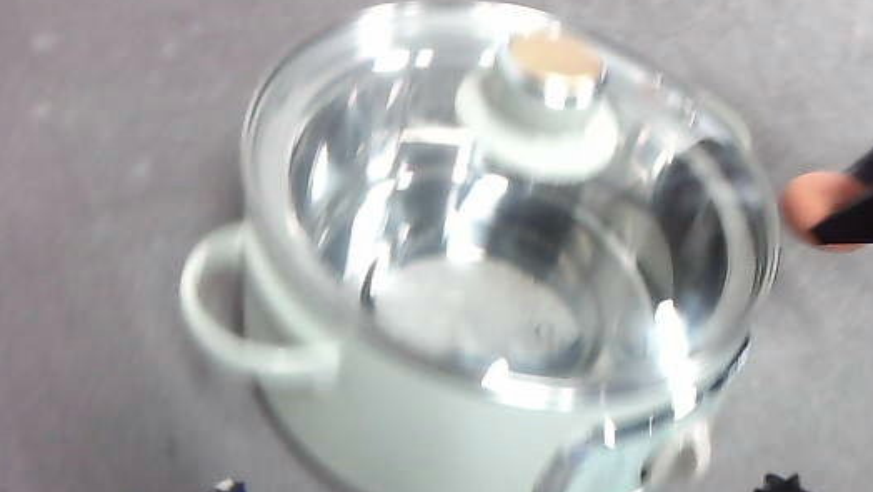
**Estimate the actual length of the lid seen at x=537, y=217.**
roughly 23.2 cm

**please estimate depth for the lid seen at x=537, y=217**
roughly 44.0 cm

